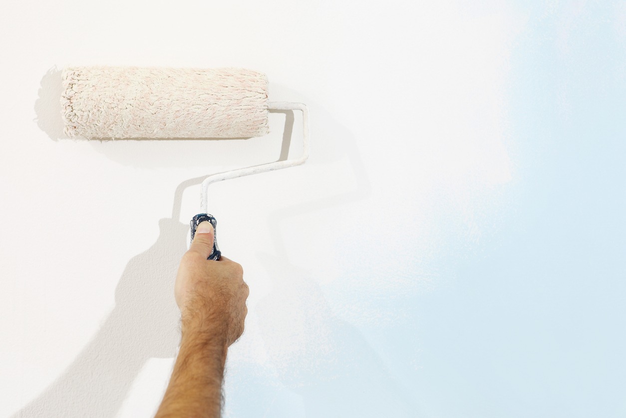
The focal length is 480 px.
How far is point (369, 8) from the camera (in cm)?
62.8
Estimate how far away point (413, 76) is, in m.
0.641
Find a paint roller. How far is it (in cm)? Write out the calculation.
Position in the image: (173, 111)
Edge pixels: (63, 92), (307, 133)
Size in the image = sqrt((307 - 63)^2 + (133 - 92)^2) = 247 px
Actual size ≈ 28.4 cm
Depth = focal length * actual size / size in the image = 480 * 28.4 / 247 = 55.2 cm
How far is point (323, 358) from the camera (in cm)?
65.5
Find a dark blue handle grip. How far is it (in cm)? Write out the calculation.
Position in the image: (214, 223)
Edge pixels: (198, 214), (218, 259)
Size in the image = sqrt((218 - 198)^2 + (259 - 214)^2) = 49 px
Actual size ≈ 5.8 cm
Depth = focal length * actual size / size in the image = 480 * 5.8 / 49 = 56.8 cm
